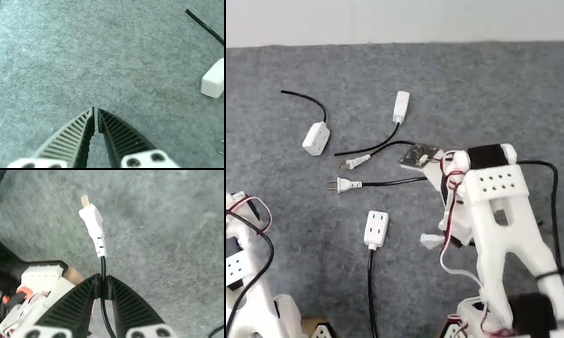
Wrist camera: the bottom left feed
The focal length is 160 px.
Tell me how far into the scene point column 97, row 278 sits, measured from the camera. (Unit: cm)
12.2 centimetres

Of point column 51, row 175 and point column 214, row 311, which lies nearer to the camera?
Point column 51, row 175

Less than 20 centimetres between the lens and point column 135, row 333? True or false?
True

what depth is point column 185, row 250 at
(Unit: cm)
18.9 centimetres

